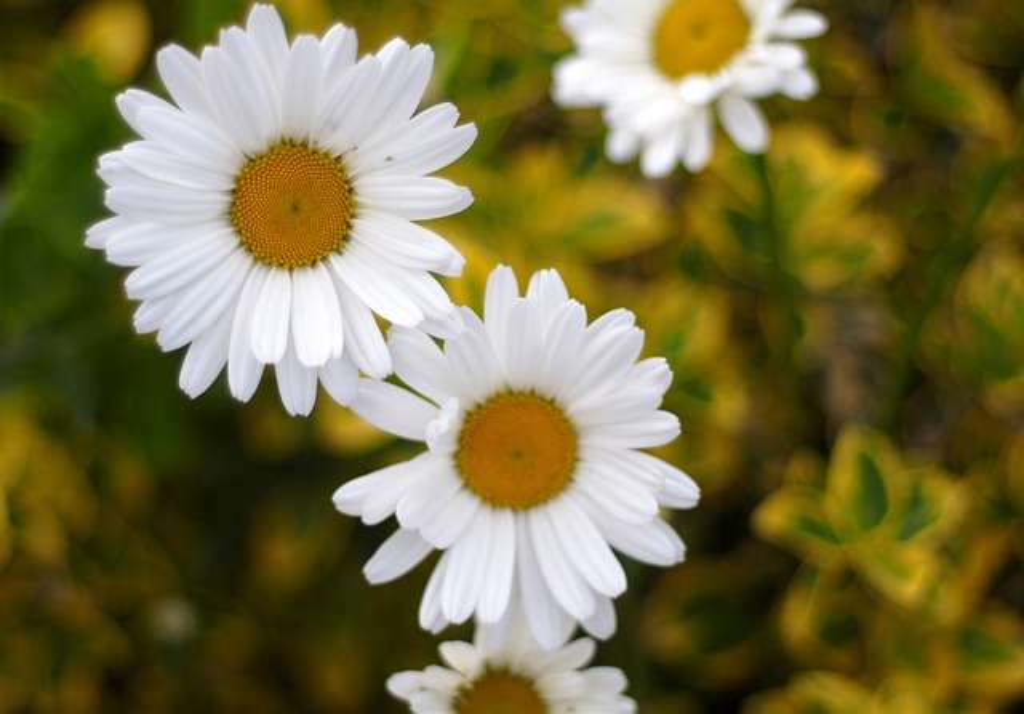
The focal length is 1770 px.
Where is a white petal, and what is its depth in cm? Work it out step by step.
Pixel: (242, 338)
Endpoints: (239, 399), (255, 263)
Apparent size = sqrt((255 - 239)**2 + (399 - 263)**2) = 137 px
Actual size ~ 2.0 cm
Distance from the camera = focal length * actual size / apparent size = 1770 * 2.0 / 137 = 25.8 cm
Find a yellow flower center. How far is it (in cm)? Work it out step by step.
Pixel: (292, 205)
Endpoints: (266, 263), (317, 151)
Apparent size = sqrt((317 - 266)**2 + (263 - 151)**2) = 123 px
Actual size ~ 1.9 cm
Distance from the camera = focal length * actual size / apparent size = 1770 * 1.9 / 123 = 27.3 cm
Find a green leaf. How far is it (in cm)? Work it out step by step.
Pixel: (869, 493)
Endpoints: (866, 453), (871, 529)
Apparent size = sqrt((871 - 866)**2 + (529 - 453)**2) = 76 px
Actual size ~ 1.5 cm
Distance from the camera = focal length * actual size / apparent size = 1770 * 1.5 / 76 = 34.9 cm
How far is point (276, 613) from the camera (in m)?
0.426
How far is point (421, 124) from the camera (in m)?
0.259
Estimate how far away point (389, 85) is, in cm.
25.7
